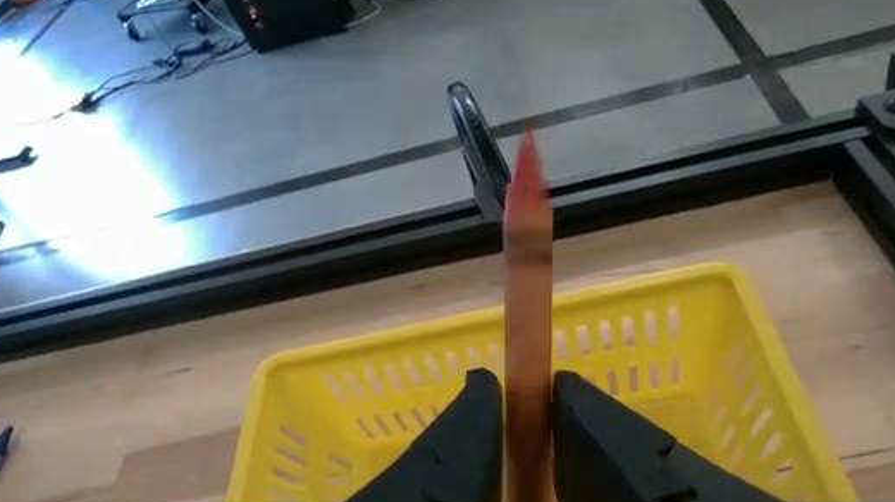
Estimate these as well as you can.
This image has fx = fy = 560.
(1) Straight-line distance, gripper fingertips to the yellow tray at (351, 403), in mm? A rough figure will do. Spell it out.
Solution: One hundred two millimetres.
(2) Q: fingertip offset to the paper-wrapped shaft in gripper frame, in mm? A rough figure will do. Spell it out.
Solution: Left three millimetres, then up fourteen millimetres, then back twelve millimetres.
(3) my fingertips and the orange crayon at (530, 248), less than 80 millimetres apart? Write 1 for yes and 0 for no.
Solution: 1
